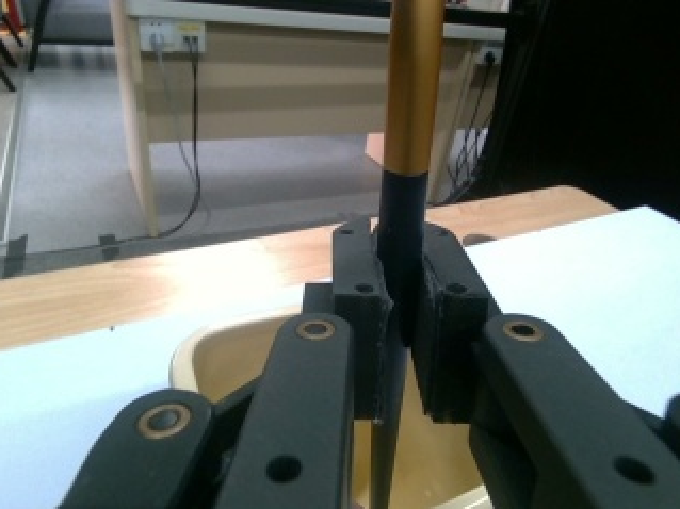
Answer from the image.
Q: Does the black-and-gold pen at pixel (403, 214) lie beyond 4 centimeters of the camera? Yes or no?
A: Yes
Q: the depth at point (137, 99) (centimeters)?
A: About 134.3 centimeters
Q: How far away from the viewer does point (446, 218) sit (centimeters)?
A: About 51.2 centimeters
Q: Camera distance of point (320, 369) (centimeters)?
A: About 6.5 centimeters
